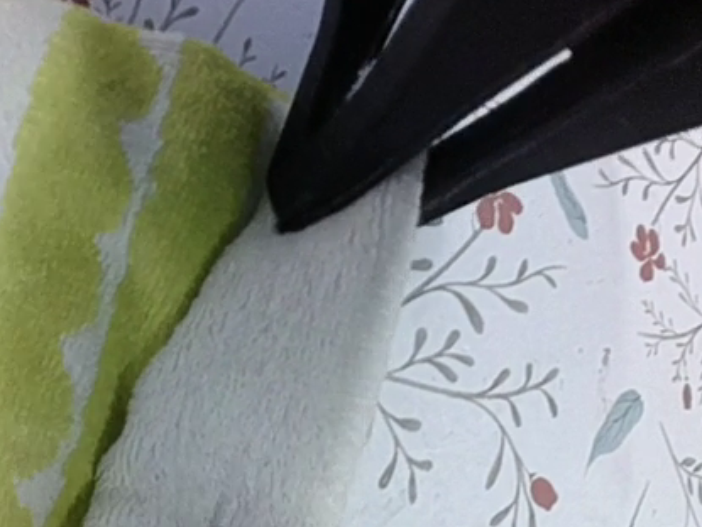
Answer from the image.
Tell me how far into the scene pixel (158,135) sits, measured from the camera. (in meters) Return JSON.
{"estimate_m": 0.096}

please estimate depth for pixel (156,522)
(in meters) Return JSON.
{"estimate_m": 0.083}

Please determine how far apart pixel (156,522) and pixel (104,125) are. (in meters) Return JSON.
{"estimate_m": 0.069}

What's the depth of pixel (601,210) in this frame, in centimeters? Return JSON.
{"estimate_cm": 16.8}

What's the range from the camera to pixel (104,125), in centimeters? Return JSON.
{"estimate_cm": 9.3}

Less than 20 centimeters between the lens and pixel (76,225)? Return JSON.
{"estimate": true}

